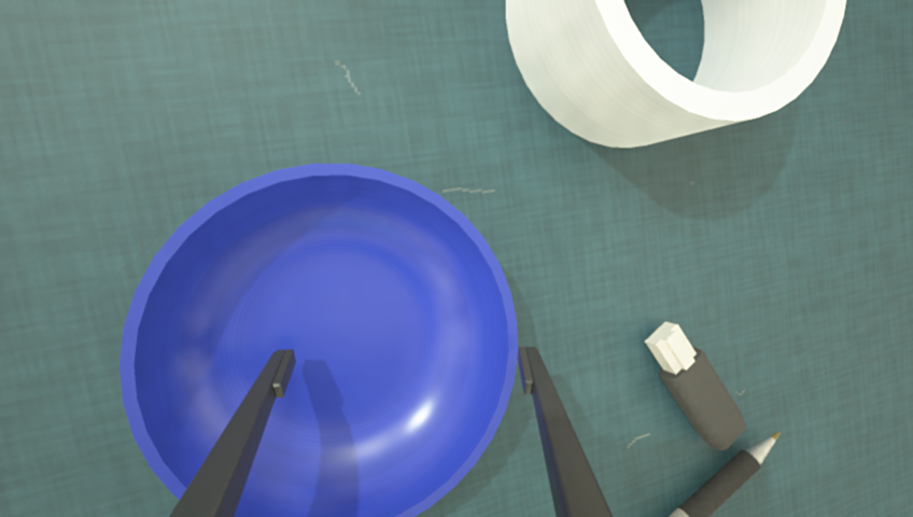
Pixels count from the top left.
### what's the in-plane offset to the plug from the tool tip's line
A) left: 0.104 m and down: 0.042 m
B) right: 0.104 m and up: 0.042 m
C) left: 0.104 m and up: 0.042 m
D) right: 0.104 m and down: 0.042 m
D

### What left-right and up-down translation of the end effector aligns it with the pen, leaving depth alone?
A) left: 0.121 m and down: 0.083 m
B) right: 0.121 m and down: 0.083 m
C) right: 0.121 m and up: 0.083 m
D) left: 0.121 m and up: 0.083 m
B

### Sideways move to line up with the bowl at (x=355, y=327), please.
left: 0.017 m

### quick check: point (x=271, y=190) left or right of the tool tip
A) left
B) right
A

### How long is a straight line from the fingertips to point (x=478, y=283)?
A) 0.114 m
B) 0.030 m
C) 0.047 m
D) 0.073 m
B

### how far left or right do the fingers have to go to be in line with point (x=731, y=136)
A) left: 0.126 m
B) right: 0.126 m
B

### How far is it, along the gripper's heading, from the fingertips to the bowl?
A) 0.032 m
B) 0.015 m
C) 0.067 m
B

